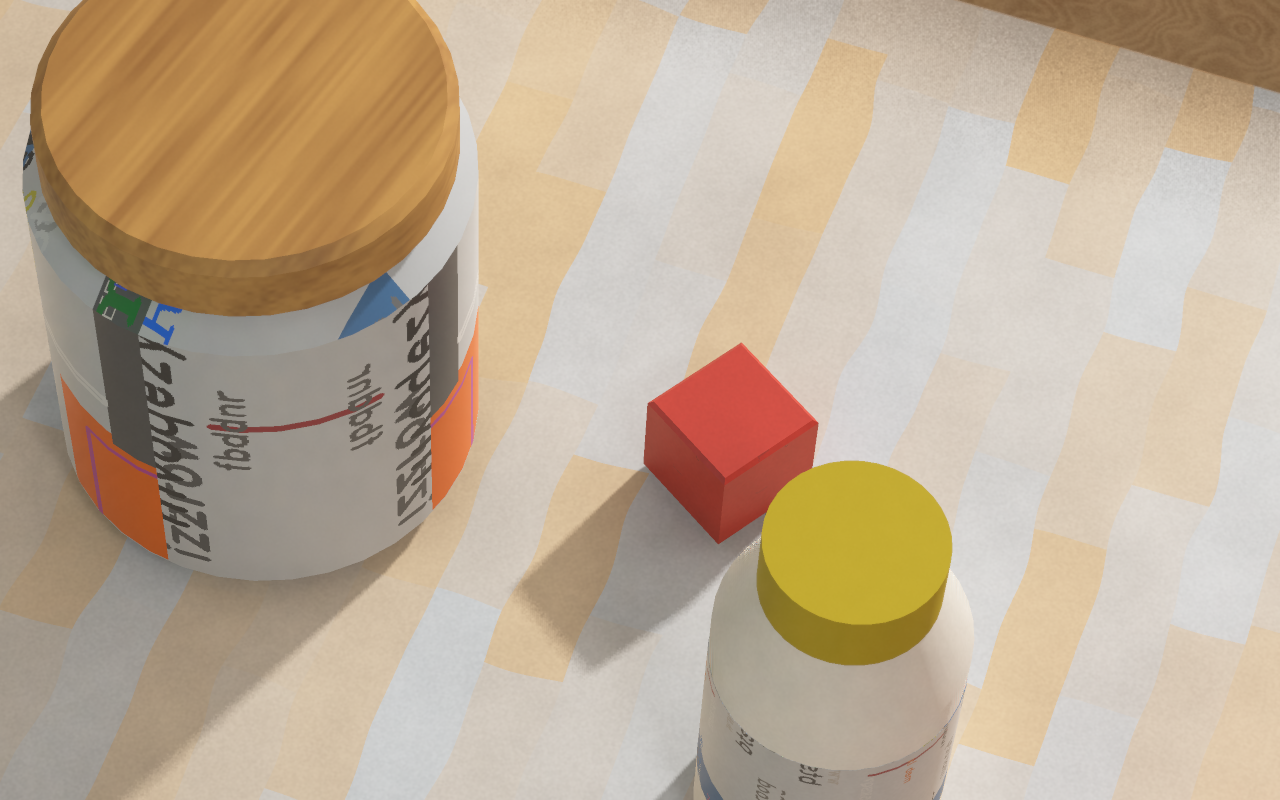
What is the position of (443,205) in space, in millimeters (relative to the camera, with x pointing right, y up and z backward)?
(-33, 32, -623)

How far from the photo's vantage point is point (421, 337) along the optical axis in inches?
24.98

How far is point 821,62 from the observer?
29.62 inches

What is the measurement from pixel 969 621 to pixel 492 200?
0.16 metres

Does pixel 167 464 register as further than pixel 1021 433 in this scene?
No

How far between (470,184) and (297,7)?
0.04 meters

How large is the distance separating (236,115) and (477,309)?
70 millimetres

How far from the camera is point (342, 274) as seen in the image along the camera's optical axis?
608mm

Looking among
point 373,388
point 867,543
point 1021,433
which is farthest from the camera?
point 1021,433

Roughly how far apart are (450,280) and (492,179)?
4.06 inches

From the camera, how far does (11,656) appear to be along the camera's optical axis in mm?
672

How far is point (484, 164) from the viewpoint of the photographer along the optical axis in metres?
0.74

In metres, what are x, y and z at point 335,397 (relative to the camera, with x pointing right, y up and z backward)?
(-0.051, 0.000, -0.631)

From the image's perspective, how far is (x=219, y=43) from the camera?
0.62 metres

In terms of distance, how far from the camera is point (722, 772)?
2.062ft

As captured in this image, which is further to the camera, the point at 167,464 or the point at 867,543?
the point at 167,464

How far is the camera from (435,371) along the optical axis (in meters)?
0.65
